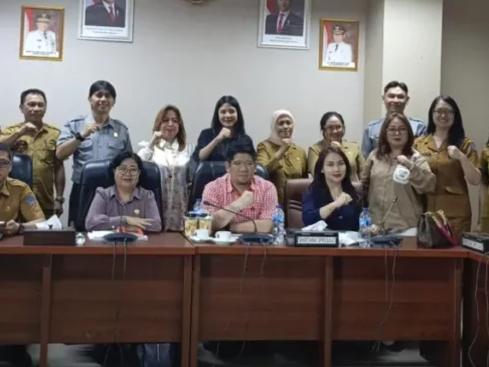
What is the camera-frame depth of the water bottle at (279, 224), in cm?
439.2
